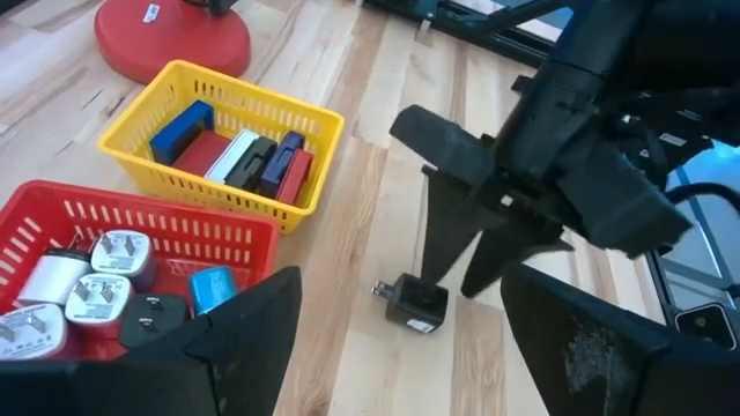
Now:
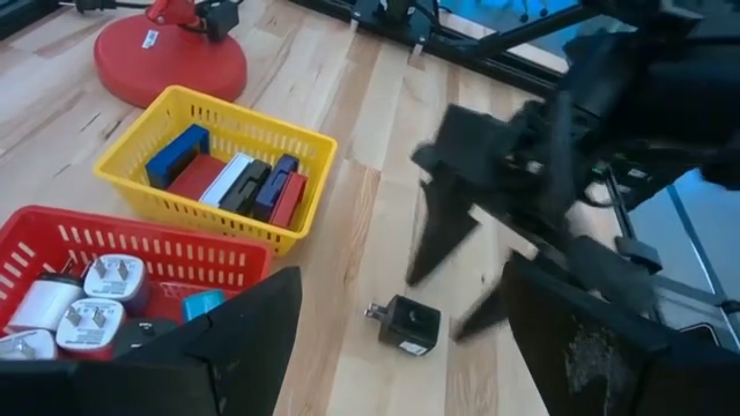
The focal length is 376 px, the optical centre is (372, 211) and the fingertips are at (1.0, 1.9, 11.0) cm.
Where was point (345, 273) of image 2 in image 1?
[351, 252]
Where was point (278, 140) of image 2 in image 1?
[283, 117]
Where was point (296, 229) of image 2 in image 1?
[302, 206]
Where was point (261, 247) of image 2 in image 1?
[268, 224]
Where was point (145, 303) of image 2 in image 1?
[152, 279]
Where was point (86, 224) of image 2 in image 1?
[91, 200]
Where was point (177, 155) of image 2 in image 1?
[181, 131]
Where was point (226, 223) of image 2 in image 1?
[232, 200]
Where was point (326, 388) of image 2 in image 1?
[333, 364]
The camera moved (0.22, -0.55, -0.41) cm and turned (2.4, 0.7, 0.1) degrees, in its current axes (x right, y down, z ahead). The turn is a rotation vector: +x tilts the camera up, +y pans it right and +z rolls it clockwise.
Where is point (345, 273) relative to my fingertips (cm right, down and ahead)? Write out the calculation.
Same point in image 1: (351, 252)
Lens distortion: small
Corrected for the turn = (351, 252) rotated by (-2.4, -0.7, -0.1) degrees = (346, 268)
Shift in y = 268 - 273 = -5 px, too small to triangulate
Depth ≈ 32.7 cm
Right of the camera = (x - centre x) · depth / focal length = (345 - 372) · 32.7 / 376 = -2.3 cm
Down from the camera = (y - centre y) · depth / focal length = (273 - 211) · 32.7 / 376 = 5.4 cm
Offset = (right, down, depth) - fingertips = (-2.3, 5.4, 32.7) - (1.0, 1.9, 11.0) = (-3.3, 3.5, 21.7) cm
Would closing now pinch that exact spot? no
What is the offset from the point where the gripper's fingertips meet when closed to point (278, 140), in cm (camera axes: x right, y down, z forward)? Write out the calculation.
Same point in image 1: (283, 117)
Lens distortion: small
Corrected for the turn = (283, 117) rotated by (-2.4, -0.7, -0.1) degrees = (279, 133)
Shift in y = 133 - 140 = -7 px, too small to triangulate
Depth ≈ 34.0 cm
Right of the camera = (x - centre x) · depth / focal length = (278 - 372) · 34.0 / 376 = -8.5 cm
Down from the camera = (y - centre y) · depth / focal length = (140 - 211) · 34.0 / 376 = -6.4 cm
Offset = (right, down, depth) - fingertips = (-8.5, -6.4, 34.0) - (1.0, 1.9, 11.0) = (-9.5, -8.3, 23.0) cm
Would closing now pinch that exact spot? no
